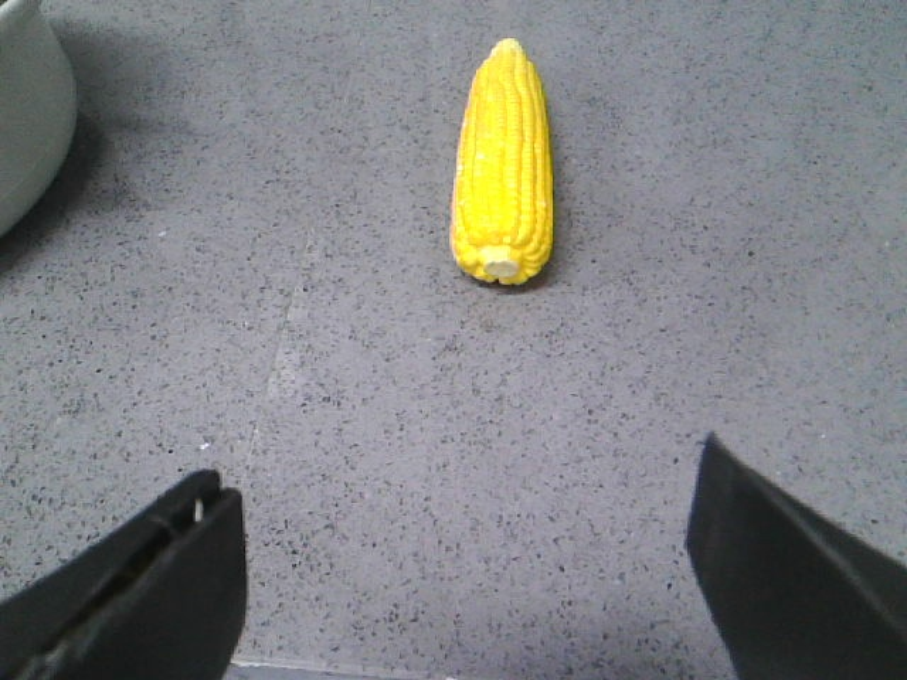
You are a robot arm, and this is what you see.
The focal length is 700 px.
| required TCP move to reach the corn near 503,163 | 2.2 cm right, then 2.3 cm up, then 25.8 cm forward |
